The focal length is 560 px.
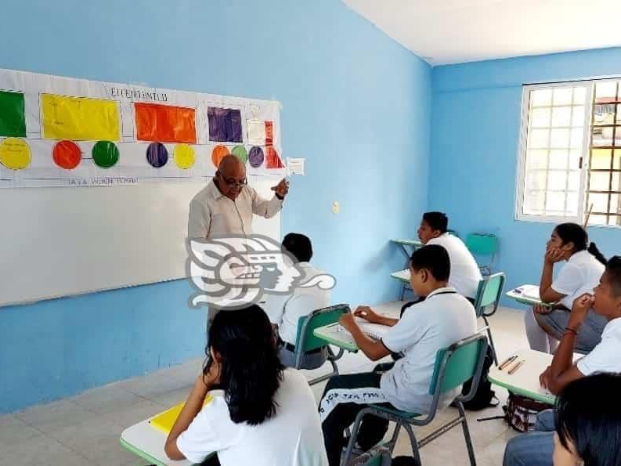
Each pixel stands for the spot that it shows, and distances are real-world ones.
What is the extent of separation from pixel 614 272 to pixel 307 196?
10.3ft

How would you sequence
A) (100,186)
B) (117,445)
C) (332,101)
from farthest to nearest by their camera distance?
(332,101) → (100,186) → (117,445)

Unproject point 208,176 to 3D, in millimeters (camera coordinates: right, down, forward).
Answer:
(-742, -413, 4128)

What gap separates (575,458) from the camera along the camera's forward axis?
0.93 meters

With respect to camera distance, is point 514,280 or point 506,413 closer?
point 506,413

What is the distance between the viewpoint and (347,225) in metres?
5.41

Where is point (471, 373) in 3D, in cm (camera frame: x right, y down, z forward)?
(70, 62, 241)

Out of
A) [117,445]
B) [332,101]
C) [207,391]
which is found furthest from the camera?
[332,101]

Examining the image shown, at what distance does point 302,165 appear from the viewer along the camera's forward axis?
4848mm

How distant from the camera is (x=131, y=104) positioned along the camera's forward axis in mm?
3625

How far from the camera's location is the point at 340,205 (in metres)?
5.29

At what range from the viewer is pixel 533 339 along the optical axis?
3644mm

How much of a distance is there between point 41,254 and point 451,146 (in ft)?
14.7

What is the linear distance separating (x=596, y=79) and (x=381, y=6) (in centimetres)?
227

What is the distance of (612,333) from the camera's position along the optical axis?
1.91 m

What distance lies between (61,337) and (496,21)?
167 inches

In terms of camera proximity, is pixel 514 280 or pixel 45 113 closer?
pixel 45 113

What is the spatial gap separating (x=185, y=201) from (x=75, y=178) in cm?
80

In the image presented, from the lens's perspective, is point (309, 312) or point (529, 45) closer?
point (309, 312)

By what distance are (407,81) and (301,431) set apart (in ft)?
16.9

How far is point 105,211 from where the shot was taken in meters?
3.56

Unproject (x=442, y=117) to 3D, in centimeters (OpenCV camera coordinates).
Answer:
(151, -133, 633)

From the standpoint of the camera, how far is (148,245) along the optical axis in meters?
3.82
